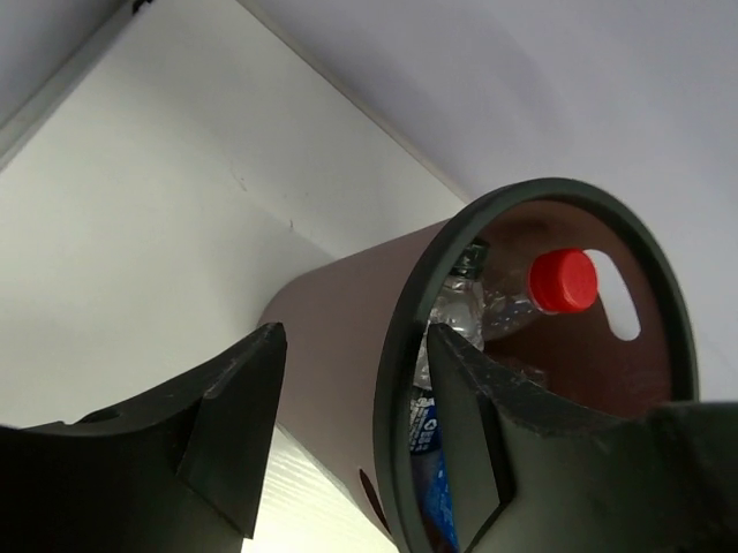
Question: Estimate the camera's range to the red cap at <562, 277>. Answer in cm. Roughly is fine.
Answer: approximately 22cm

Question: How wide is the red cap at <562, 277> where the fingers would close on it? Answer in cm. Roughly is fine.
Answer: approximately 4cm

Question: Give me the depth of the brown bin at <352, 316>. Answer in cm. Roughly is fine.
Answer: approximately 21cm

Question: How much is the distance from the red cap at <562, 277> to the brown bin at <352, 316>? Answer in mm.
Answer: approximately 103mm

